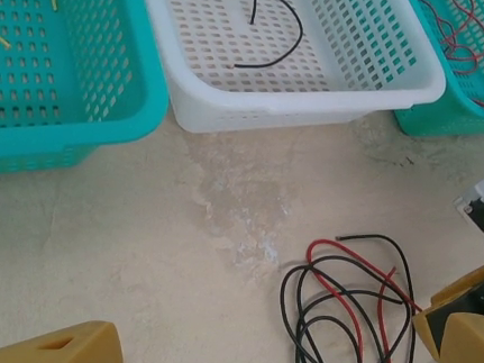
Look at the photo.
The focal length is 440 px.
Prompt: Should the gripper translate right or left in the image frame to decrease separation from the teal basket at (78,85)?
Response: Left.

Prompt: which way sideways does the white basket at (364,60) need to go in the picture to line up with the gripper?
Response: Left.

